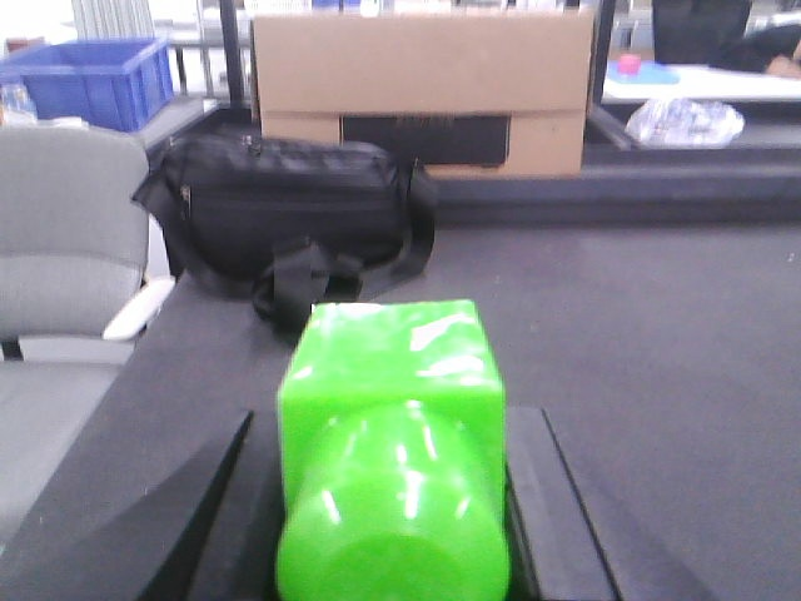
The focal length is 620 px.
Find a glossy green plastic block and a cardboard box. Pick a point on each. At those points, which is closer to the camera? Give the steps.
Glossy green plastic block: at (391, 397), depth ≈ 8.9 cm
Cardboard box: at (477, 94), depth ≈ 84.8 cm
Comparison: 8.9 < 84.8
Closer to the camera: glossy green plastic block
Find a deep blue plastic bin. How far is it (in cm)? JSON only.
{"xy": [109, 82], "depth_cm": 135.2}
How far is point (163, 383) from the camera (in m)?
0.587
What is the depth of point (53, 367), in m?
1.153
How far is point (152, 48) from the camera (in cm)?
153.7
